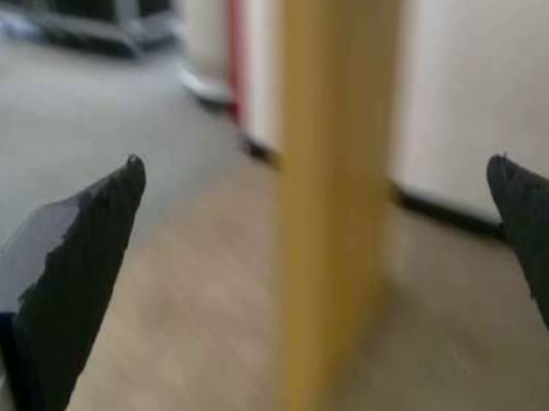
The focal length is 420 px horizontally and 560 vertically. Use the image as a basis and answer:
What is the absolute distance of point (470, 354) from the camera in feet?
2.484

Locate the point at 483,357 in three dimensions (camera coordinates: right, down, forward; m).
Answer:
(0.376, 0.204, 0.750)

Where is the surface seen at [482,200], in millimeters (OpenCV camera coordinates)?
(504, -9, 995)

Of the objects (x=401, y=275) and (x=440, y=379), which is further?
(x=401, y=275)

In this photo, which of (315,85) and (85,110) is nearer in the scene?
(315,85)

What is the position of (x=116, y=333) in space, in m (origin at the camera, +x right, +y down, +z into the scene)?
(-0.307, 0.187, 0.831)

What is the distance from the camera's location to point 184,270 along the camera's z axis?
0.954m

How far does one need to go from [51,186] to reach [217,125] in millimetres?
549

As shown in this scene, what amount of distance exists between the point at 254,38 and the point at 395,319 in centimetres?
68.8

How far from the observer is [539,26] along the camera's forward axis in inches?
32.55

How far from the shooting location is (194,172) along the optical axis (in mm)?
1269

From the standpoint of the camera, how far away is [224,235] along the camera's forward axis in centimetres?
104.2

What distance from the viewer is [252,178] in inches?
48.64

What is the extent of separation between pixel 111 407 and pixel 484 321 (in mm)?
690

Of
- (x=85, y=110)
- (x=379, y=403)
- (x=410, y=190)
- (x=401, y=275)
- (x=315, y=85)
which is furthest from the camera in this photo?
(x=85, y=110)

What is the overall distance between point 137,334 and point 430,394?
542mm

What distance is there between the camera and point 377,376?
0.735 m

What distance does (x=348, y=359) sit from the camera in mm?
764

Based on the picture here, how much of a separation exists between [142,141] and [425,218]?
0.938m

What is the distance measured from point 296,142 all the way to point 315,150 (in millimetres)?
65

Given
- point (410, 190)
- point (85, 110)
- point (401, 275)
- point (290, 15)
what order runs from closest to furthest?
point (290, 15) → point (401, 275) → point (410, 190) → point (85, 110)

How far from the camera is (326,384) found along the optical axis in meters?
0.729

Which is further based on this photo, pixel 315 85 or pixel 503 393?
pixel 503 393
